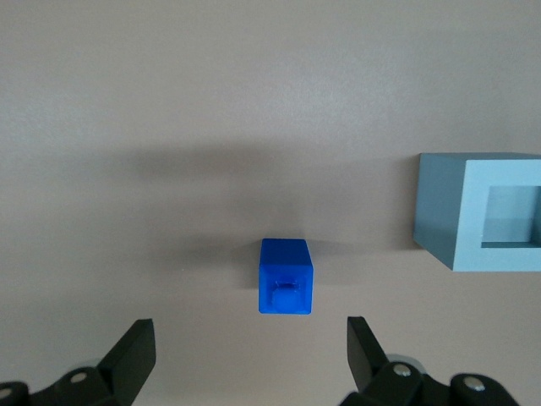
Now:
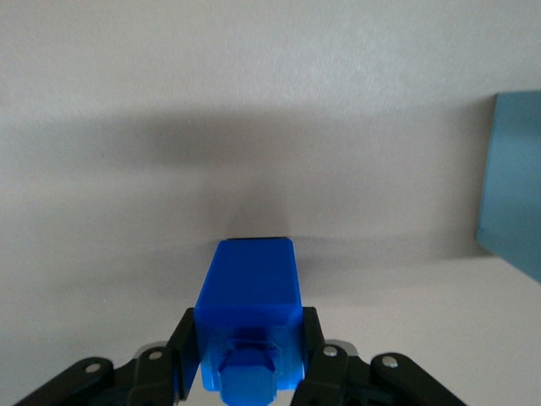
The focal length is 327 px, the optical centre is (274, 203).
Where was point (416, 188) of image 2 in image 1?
[376, 205]
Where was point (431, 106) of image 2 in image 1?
[383, 158]
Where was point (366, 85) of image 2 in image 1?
[346, 146]
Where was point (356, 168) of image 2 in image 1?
[340, 193]
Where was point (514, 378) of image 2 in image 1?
[443, 333]
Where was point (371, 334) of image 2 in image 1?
[349, 298]
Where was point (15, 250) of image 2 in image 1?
[132, 235]
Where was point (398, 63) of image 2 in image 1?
[364, 134]
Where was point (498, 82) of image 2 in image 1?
[421, 147]
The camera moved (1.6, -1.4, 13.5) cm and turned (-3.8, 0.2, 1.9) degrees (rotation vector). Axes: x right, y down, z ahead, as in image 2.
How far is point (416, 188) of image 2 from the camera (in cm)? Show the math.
Match in image 1: (376, 205)
Lens distortion: small
With the camera's turn undone = (376, 205) rotated by (3.8, -0.2, -1.9) degrees = (375, 180)
Shift in x = 375 - 416 = -41 px
Pixels from centre = 375 - 274 = 101 px
Depth = (focal length · move right - pixels from centre · move ahead) / shift = (327 · 1.6 - 101 · 13.5) / (-41) = (523.2 - 1363.5) / (-41) = -840.3 / (-41) = 20.5 cm
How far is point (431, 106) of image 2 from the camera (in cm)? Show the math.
Match in image 1: (383, 158)
Lens distortion: small
With the camera's turn undone = (383, 158) rotated by (3.8, -0.2, -1.9) degrees = (381, 132)
Shift in x = 381 - 431 = -50 px
Pixels from centre = 381 - 274 = 107 px
Depth = (focal length · move right - pixels from centre · move ahead) / shift = (327 · 1.6 - 107 · 13.5) / (-50) = (523.2 - 1444.5) / (-50) = -921.3 / (-50) = 18.4 cm
